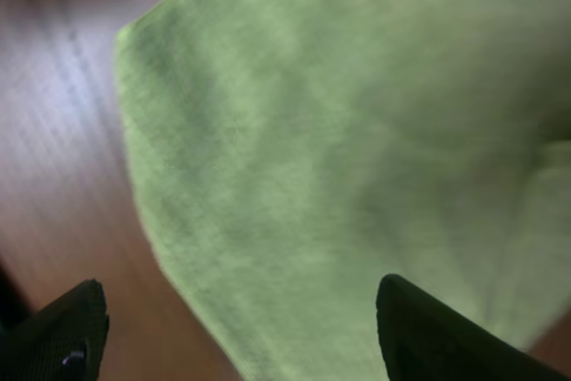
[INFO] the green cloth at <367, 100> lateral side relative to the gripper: right
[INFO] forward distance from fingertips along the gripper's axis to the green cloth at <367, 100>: 12.6 centimeters
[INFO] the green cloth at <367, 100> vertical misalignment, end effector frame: up: 2.0 centimeters
